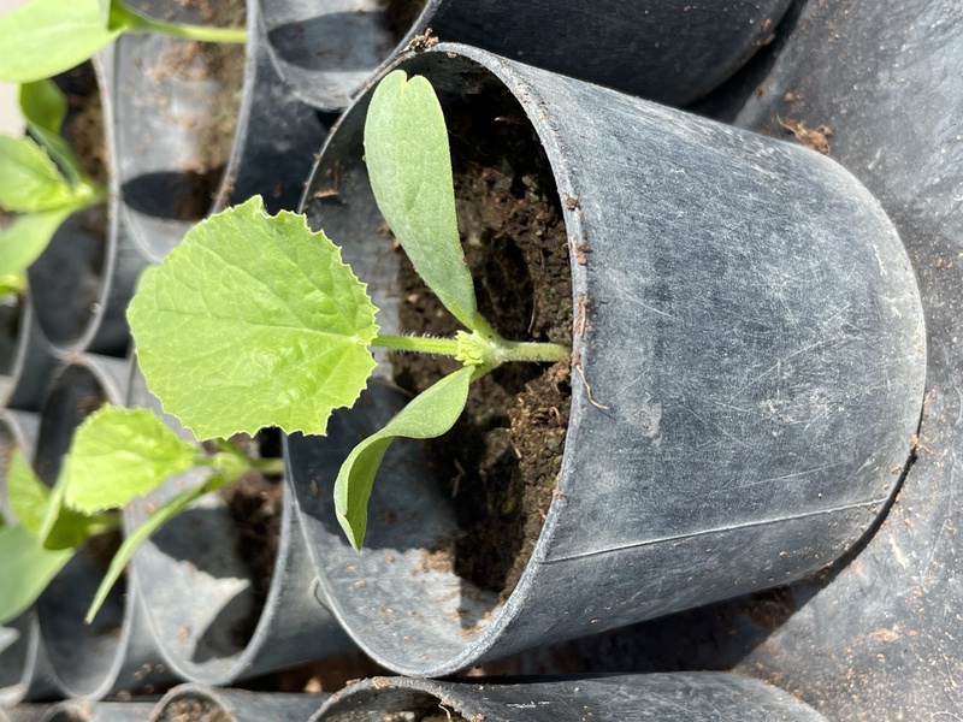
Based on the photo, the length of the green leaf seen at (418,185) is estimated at 3.5 cm.
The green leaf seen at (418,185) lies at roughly 16.9 cm from the camera.
